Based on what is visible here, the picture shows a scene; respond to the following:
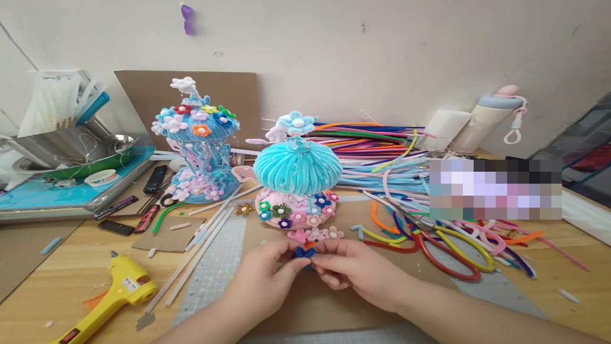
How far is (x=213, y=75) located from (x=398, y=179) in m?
0.616

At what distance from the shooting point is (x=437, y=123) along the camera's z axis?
1.838 feet

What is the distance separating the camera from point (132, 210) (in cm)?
36.9

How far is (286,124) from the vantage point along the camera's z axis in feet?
0.620

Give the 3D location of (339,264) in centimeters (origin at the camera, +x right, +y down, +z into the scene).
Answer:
(3.8, 14.3, 23.4)

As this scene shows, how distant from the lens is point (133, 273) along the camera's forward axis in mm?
264

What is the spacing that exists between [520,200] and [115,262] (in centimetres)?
71.0

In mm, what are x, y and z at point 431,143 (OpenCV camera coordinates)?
(344, -107, 552)

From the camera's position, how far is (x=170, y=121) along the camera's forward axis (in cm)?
26.9

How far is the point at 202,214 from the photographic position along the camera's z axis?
380 mm

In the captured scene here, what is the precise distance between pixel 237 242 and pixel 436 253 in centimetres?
32.4

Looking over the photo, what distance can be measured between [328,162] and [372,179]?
0.266m

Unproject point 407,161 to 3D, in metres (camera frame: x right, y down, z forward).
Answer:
(0.243, -0.036, 0.479)

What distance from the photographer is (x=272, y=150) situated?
0.231 meters

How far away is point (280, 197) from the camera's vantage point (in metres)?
0.373

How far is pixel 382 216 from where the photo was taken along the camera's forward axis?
382mm

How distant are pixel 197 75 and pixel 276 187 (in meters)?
0.587
